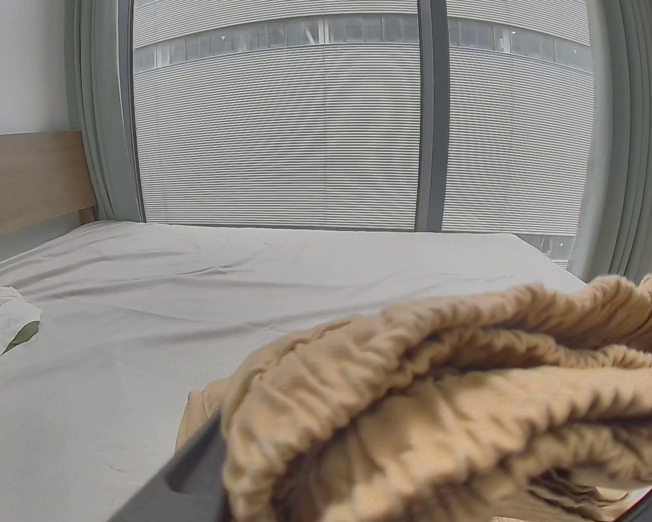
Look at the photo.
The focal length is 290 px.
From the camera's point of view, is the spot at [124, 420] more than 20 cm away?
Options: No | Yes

Yes

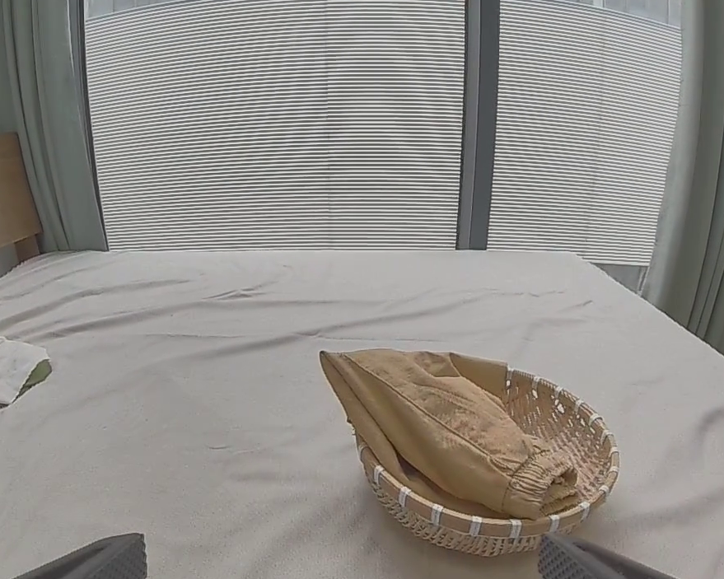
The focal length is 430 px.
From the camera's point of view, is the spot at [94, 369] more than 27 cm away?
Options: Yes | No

Yes

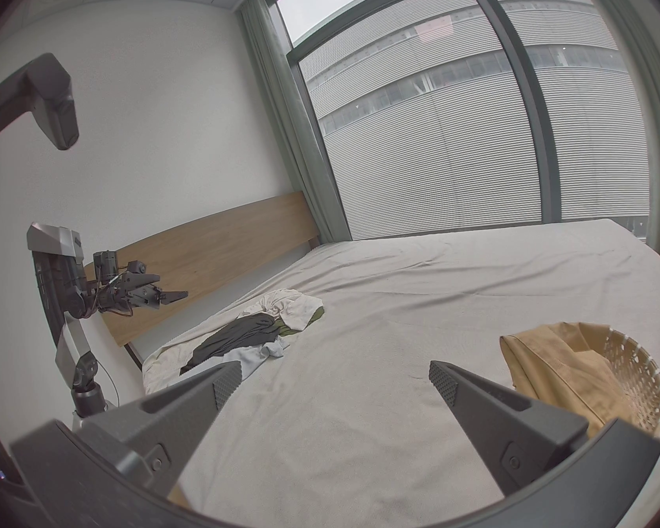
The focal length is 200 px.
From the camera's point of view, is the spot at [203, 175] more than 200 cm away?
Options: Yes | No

No

